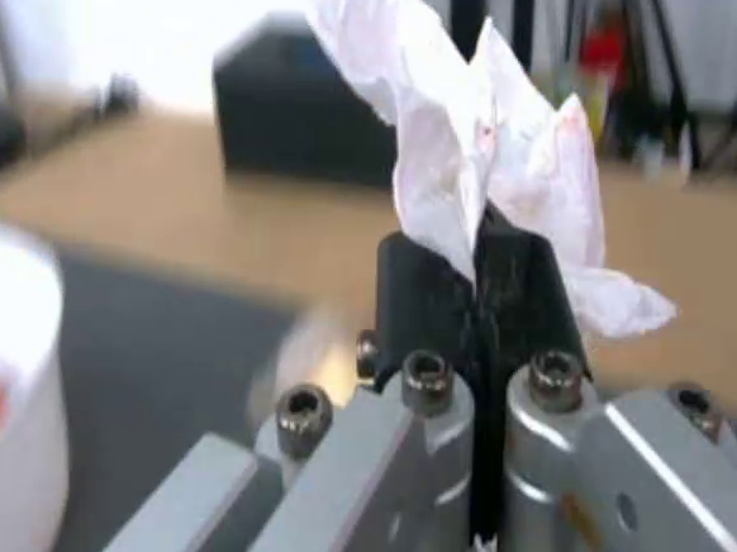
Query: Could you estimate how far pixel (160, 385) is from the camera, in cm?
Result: 45.0
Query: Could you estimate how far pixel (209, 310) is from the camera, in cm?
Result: 50.5
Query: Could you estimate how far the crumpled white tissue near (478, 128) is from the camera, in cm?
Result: 12.9
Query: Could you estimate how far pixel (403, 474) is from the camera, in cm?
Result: 8.2
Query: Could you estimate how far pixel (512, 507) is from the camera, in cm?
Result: 9.7
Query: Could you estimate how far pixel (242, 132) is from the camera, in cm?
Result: 62.9
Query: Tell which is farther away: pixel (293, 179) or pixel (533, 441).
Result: pixel (293, 179)
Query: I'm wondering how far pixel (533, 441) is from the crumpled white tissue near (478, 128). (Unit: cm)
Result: 5.7
